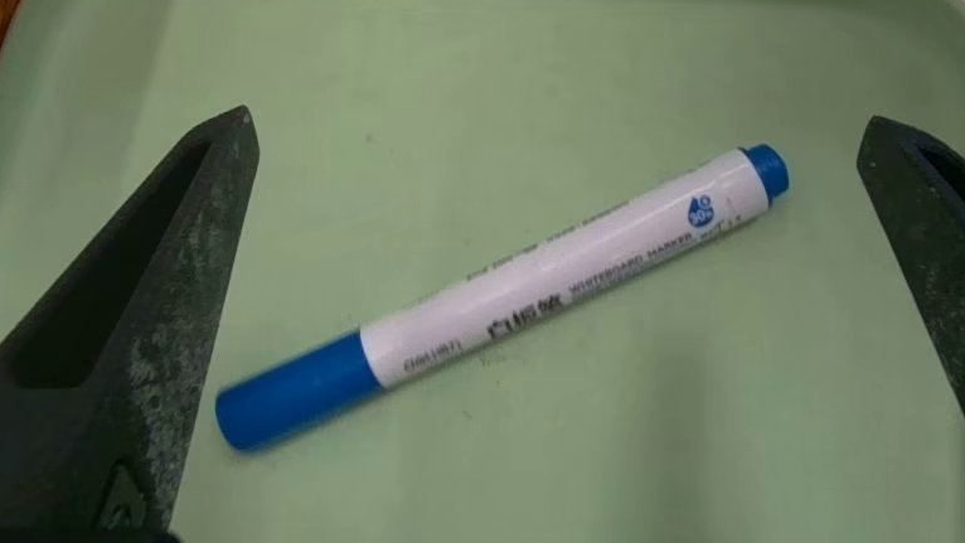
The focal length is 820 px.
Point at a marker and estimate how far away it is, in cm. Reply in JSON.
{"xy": [503, 299], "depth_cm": 18.7}
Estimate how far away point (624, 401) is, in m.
0.189
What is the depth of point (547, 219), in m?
0.206
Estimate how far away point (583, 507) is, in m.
0.184
